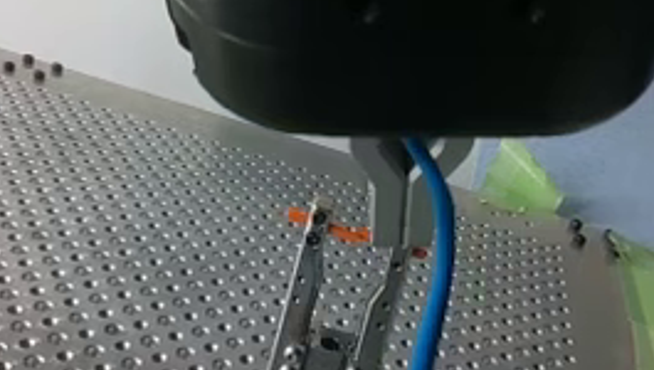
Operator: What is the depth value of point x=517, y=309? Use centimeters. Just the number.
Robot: 50.5
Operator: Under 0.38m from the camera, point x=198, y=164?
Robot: No
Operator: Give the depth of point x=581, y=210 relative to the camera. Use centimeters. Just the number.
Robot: 71.5
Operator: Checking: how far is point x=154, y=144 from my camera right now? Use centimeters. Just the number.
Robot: 61.7
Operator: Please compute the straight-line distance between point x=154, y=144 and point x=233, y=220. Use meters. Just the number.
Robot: 0.127
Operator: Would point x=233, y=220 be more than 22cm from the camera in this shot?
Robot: Yes
